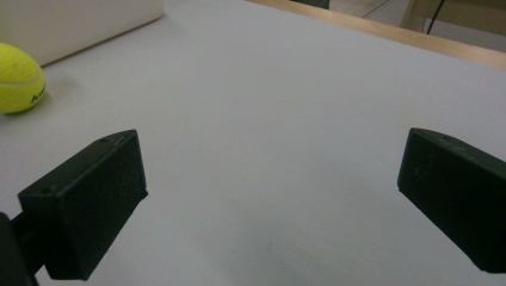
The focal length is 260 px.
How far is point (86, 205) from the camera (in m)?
0.062
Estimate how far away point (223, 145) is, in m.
0.227
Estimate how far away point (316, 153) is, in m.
0.217
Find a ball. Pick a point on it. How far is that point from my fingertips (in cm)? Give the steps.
Where the fingertips would meet: at (273, 157), depth ≈ 11.2 cm
Ball: at (18, 78), depth ≈ 24.0 cm
Ahead = object depth - fingertip depth = 24.0 - 11.2 = 12.8 cm
Right of the fingertips ≈ -22.7 cm
Down from the fingertips ≈ -6.7 cm
Distance = sqrt(ahead^2 + right^2 + down^2) = sqrt(12.8^2 + (-22.7)^2 + (-6.7)^2) = 26.9 cm
